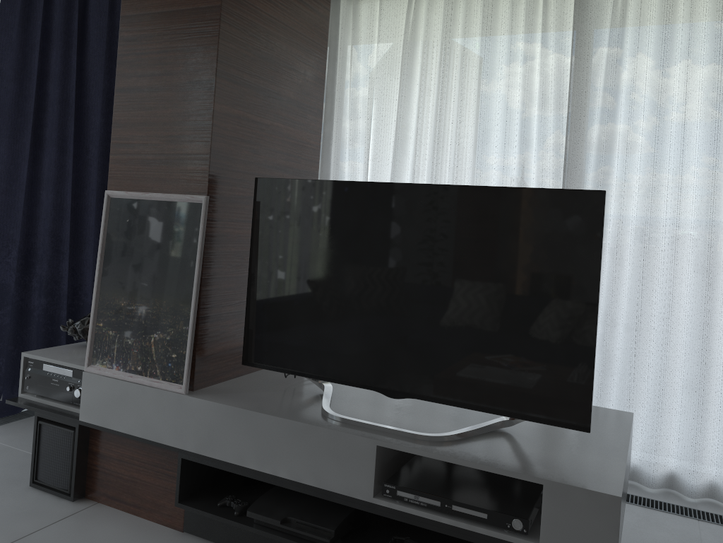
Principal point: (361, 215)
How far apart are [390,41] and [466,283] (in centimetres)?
204

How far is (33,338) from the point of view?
3506 millimetres

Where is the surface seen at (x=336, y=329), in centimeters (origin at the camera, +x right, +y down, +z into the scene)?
(-9, 39, 217)

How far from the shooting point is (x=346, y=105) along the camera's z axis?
374 cm

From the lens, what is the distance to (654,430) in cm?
290

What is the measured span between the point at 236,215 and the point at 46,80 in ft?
6.03

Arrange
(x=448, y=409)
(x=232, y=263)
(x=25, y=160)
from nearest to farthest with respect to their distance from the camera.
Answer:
(x=448, y=409) → (x=232, y=263) → (x=25, y=160)

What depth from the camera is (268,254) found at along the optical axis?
230 centimetres

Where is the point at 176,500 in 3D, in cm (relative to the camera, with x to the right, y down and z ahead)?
(-64, 99, 218)

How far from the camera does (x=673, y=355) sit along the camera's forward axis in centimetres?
290

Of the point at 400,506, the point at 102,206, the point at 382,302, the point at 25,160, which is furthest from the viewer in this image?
the point at 102,206

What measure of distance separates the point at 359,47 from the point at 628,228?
1.82m

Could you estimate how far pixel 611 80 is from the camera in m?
3.01

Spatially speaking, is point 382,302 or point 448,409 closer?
point 382,302

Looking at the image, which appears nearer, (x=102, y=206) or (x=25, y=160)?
(x=25, y=160)

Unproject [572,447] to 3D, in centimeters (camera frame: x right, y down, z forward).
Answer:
(65, 71, 192)

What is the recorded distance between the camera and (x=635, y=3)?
3.05 metres

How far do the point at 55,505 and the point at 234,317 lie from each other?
0.97 metres

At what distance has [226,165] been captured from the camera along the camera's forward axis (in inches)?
91.8

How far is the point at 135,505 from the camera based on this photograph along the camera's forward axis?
2328 mm

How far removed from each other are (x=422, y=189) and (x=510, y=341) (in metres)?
0.56

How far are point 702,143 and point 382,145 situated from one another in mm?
1627

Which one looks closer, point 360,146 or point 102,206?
point 360,146
